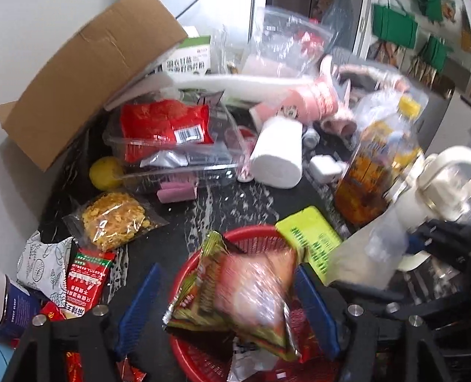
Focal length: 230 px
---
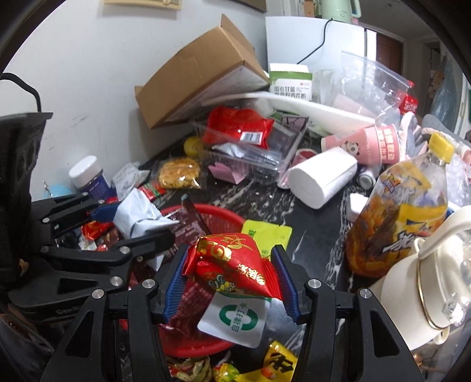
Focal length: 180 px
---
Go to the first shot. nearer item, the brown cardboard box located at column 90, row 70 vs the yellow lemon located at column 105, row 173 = The brown cardboard box
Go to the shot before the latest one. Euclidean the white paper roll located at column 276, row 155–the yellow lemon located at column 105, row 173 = 25.2 centimeters
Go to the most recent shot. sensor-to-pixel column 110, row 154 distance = 35.4 centimeters
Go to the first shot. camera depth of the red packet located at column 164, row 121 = 32.2 centimeters
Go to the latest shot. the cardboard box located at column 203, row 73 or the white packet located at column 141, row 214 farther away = The cardboard box
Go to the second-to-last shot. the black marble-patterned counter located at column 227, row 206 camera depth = 32.4 centimeters
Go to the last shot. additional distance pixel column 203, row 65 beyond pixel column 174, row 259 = 13.9 centimeters
